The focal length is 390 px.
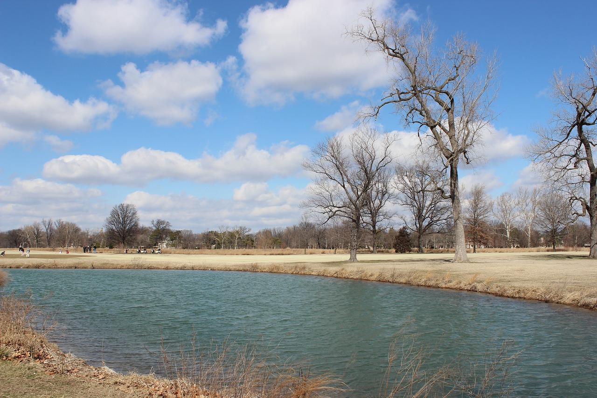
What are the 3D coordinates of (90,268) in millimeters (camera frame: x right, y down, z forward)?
(-22557, 7477, 42562)

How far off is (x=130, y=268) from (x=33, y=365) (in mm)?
37697

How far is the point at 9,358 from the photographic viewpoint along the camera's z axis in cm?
770

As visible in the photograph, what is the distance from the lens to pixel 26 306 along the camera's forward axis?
13695 mm

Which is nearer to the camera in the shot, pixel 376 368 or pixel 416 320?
pixel 376 368

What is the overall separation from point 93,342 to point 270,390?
24.6ft

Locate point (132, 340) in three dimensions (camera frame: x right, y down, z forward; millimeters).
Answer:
(-4991, 4268, 11828)

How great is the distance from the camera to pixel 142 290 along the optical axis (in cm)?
2414

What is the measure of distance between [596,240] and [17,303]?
4313 cm

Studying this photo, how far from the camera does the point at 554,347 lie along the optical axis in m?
11.0

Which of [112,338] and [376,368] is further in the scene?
[112,338]

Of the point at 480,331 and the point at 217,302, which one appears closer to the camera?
the point at 480,331

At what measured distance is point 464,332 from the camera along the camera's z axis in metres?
12.9

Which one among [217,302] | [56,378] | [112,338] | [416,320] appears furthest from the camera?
[217,302]

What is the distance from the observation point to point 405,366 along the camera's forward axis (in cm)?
966

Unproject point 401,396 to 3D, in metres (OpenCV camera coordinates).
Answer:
(2.01, 3.86, 7.69)

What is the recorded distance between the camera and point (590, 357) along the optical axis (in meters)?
10.0

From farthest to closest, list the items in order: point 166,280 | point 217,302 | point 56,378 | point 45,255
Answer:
point 45,255
point 166,280
point 217,302
point 56,378

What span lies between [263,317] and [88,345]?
248 inches

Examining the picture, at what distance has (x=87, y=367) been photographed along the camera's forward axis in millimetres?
7910

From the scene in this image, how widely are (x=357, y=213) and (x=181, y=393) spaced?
32785mm

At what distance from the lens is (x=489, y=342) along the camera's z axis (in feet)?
37.8

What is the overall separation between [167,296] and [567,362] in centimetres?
1834
